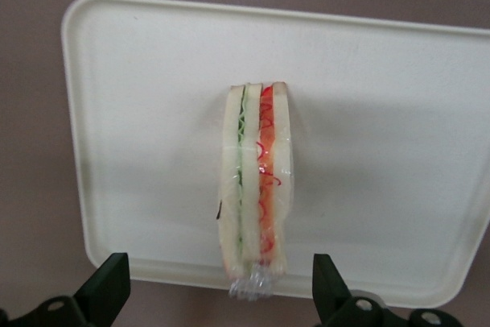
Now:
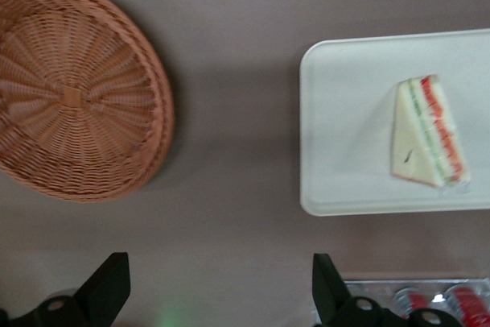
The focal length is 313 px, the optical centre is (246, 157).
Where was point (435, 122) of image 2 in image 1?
[259, 158]
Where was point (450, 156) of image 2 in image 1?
[261, 221]
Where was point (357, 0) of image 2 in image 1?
out of view
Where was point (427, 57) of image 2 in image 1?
[274, 52]
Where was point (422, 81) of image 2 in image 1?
[264, 90]
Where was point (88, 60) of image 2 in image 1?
out of view
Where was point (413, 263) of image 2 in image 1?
out of view
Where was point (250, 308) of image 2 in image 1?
out of view
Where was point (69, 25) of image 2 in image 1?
out of view
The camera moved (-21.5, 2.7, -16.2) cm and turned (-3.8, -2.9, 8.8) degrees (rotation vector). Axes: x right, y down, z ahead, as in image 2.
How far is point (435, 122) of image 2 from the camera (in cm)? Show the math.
In image 1: (259, 158)
Lens distortion: small
Corrected for the turn = (259, 158) rotated by (3.8, 2.9, -8.8) degrees = (273, 134)
Parallax in x = 273 - 435 = -162 px
Pixels from centre = 273 - 246 = 27 px
Depth = (focal length * move right - pixels from centre * move ahead) / parallax = (313 * (-21.5) - 27 * (-16.2)) / (-162) = (-6729.5 - (-437.4)) / (-162) = -6292.1 / (-162) = 38.8 cm
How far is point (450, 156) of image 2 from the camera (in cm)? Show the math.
In image 1: (261, 221)
Lens distortion: small
Corrected for the turn = (261, 221) rotated by (3.8, 2.9, -8.8) degrees = (285, 196)
Parallax in x = 285 - 450 = -165 px
Pixels from centre = 285 - 246 = 39 px
Depth = (focal length * move right - pixels from centre * move ahead) / parallax = (313 * (-21.5) - 39 * (-16.2)) / (-165) = (-6729.5 - (-631.8)) / (-165) = -6097.7 / (-165) = 37.0 cm
